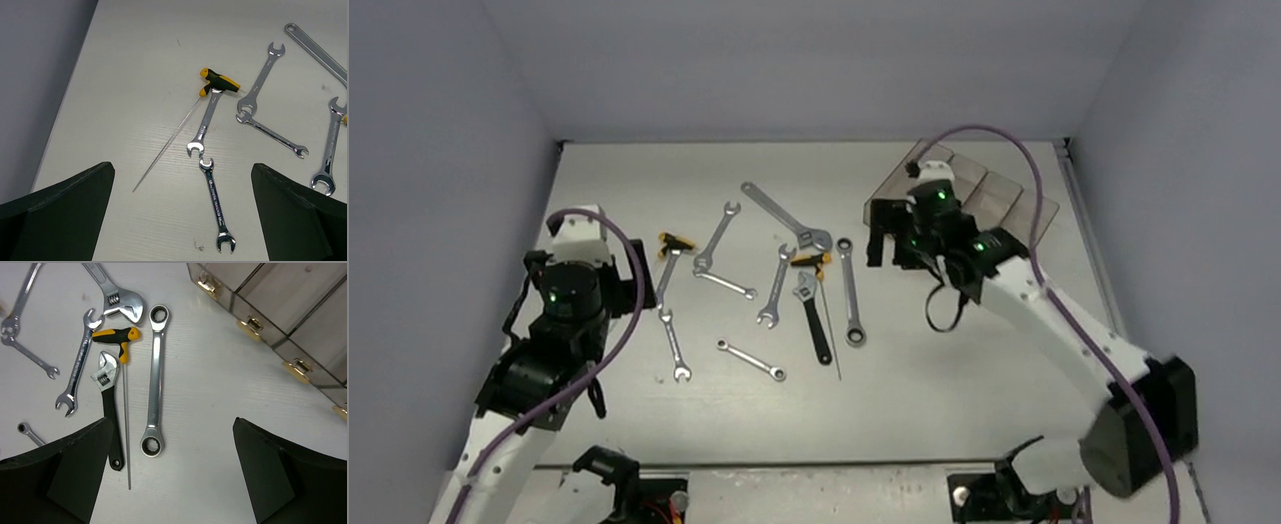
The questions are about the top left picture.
Q1. Depth reading at the small open-end wrench at x=216, y=205? Answer in centimetres. No need to be exact. Use a full sentence.
A1. Along the camera's viewing axis, the small open-end wrench at x=216, y=205 is 38 cm out.

Q2. Depth reading at the yellow-and-black driver at x=218, y=82? Answer in centimetres. No need to be exact. Use a full sentence.
A2. Along the camera's viewing axis, the yellow-and-black driver at x=218, y=82 is 43 cm out.

Q3. Operator question: is the yellow-and-black driver at x=218, y=82 to the gripper's left in this view? (Y/N)
A3. N

Q4. To grab the small open-end wrench at x=216, y=205, do I steer left or right? Use a full sentence.
A4. Measured against the claw, the small open-end wrench at x=216, y=205 lies right.

